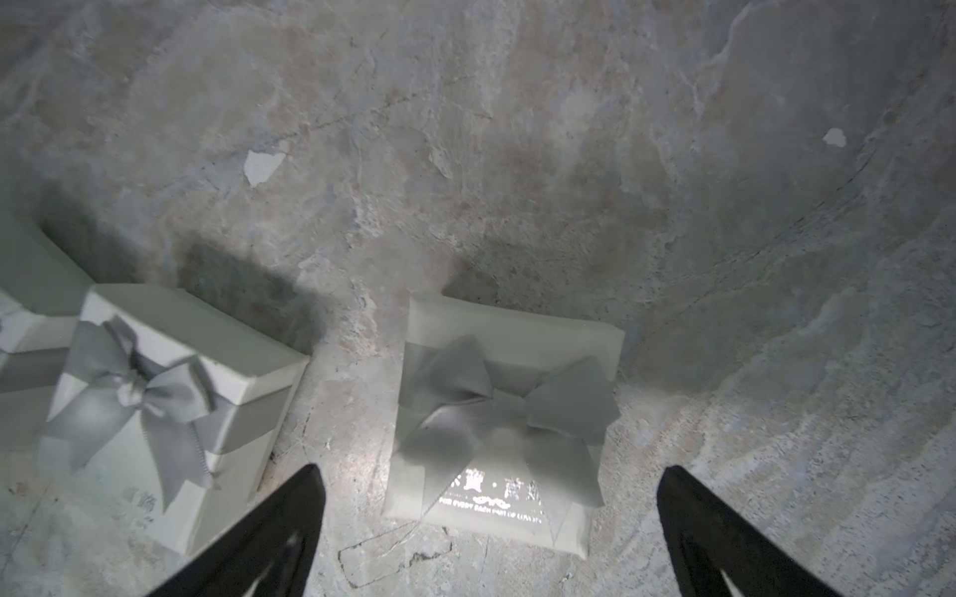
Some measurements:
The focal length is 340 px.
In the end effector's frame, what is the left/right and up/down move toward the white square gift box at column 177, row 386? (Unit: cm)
11 left / 1 up

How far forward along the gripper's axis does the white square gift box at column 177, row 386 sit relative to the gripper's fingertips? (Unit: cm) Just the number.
3

